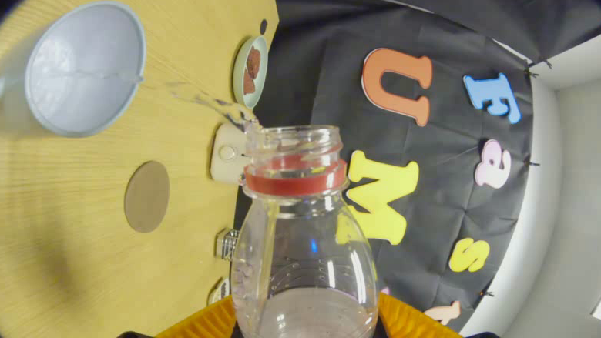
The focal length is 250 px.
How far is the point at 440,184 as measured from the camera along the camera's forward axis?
2.970 ft

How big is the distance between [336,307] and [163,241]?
1.108 ft

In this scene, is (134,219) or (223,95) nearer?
(134,219)

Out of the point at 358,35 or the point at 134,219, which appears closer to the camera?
the point at 134,219

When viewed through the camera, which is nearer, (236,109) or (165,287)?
(165,287)

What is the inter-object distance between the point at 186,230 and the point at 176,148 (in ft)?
0.55

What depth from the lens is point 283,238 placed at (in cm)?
8.4

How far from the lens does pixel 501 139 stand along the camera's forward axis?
37.09 inches

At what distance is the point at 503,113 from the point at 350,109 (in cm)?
84.9

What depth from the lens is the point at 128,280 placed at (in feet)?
0.76

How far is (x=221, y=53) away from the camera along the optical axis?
431mm

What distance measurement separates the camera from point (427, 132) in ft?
2.93

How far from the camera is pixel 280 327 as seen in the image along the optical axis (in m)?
0.08

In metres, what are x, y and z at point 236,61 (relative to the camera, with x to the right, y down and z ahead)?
(-0.144, -0.278, 0.507)

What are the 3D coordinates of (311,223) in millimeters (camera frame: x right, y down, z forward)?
(4, 21, 84)

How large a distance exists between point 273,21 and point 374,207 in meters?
0.84

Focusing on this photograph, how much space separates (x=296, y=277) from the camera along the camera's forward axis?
0.08m
